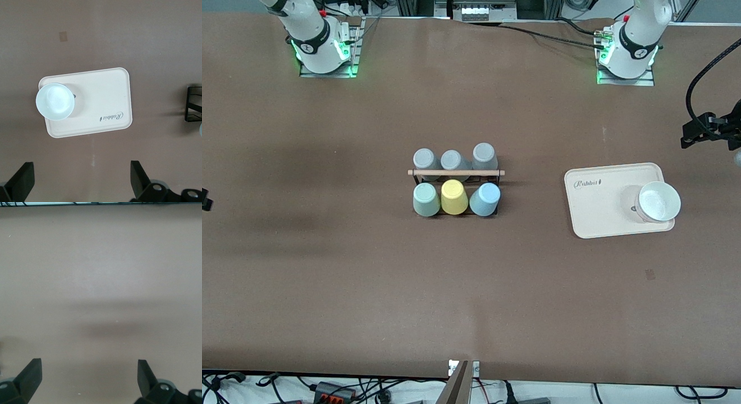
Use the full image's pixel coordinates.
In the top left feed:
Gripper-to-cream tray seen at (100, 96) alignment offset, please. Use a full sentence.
The gripper is lined up with the cream tray seen at (100, 96) once it moves 3.5 centimetres right and 4.7 centimetres up.
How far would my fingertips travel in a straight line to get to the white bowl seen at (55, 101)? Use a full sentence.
Measured at the fingertips, my distance to the white bowl seen at (55, 101) is 40.8 centimetres.
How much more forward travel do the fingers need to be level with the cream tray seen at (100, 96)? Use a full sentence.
Depth-wise, along the approach, the cream tray seen at (100, 96) lies in front of the fingers by 41.4 centimetres.
